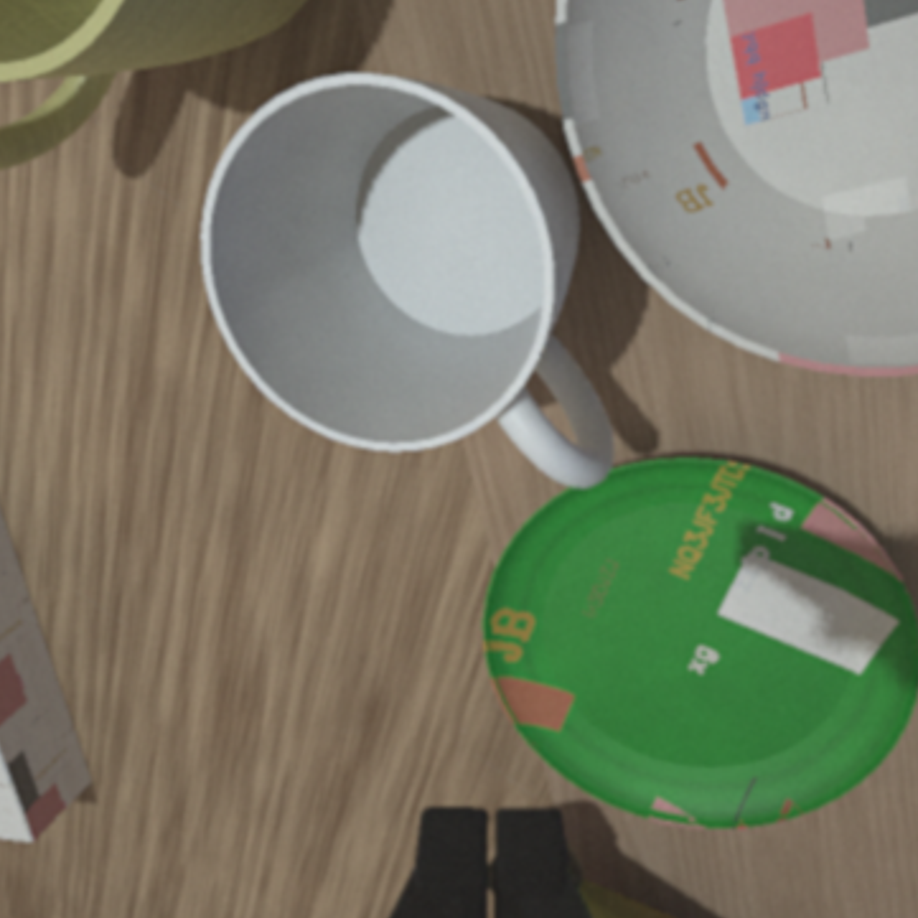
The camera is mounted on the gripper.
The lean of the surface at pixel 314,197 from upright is 7 degrees.
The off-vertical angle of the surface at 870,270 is 39 degrees.
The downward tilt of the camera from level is 62 degrees.
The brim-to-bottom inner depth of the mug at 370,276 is 70 millimetres.
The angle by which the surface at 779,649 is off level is 0 degrees.
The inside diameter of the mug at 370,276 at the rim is 78 millimetres.
